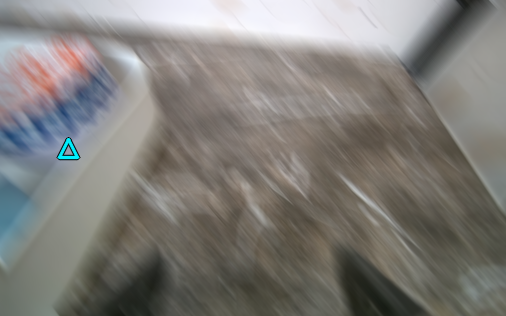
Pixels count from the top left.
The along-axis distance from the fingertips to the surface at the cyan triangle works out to 7.9 centimeters.
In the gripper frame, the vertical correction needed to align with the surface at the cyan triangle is 2.5 centimeters up.
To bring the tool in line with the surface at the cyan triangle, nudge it left.
